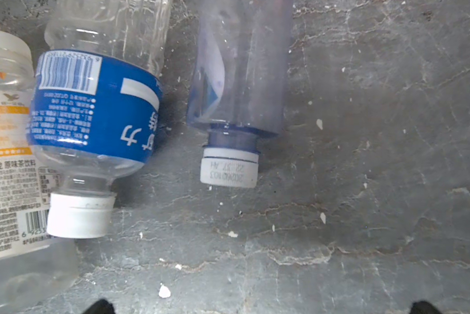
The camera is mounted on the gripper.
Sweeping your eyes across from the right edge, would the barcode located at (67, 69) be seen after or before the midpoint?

after

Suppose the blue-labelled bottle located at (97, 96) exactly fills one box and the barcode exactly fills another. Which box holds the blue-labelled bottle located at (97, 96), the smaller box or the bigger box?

the bigger box

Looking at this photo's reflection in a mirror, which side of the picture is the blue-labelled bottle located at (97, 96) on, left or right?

right

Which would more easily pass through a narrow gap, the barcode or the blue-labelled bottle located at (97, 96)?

the barcode

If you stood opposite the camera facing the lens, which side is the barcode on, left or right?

right

